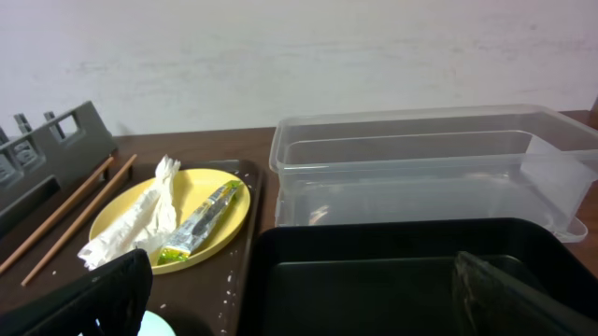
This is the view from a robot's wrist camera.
(1) If the yellow plate at [198, 182] were pushed a little toward the left edge of the frame, would it get farther from the centre?
Solution: Yes
(2) If I rotate the picture 270 degrees clockwise, is the gripper above or below the thin wooden chopstick at [110, 186]?
Solution: Above
